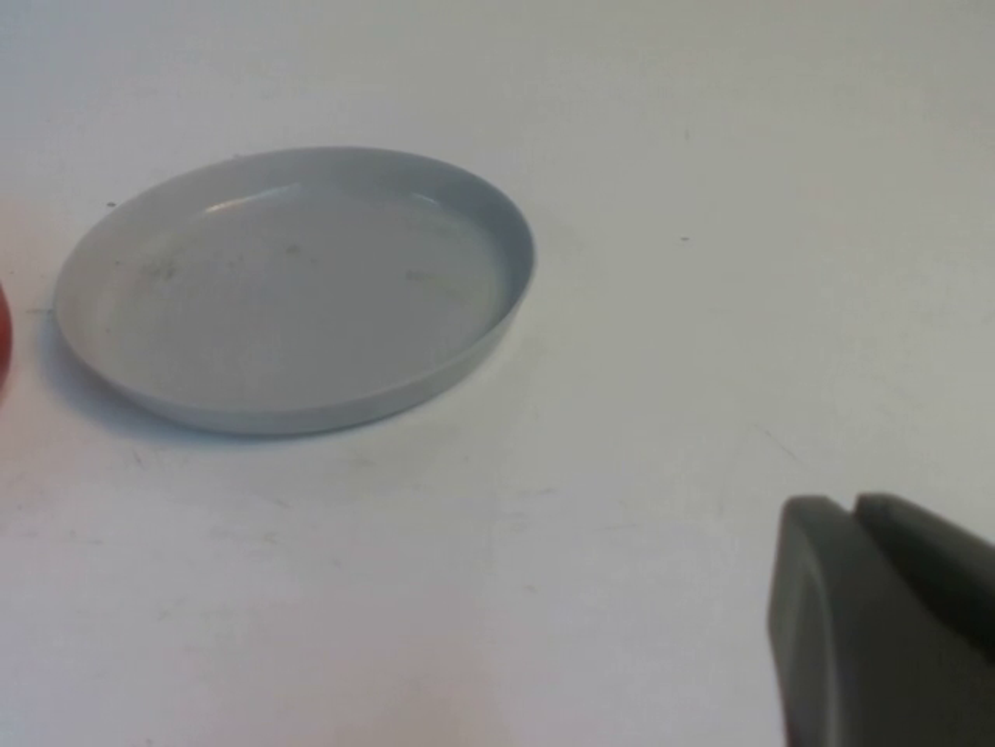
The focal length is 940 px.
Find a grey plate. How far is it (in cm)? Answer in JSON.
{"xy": [316, 288], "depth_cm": 39.8}
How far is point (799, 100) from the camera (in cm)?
53.1
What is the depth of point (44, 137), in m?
0.501
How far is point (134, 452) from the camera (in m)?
0.330
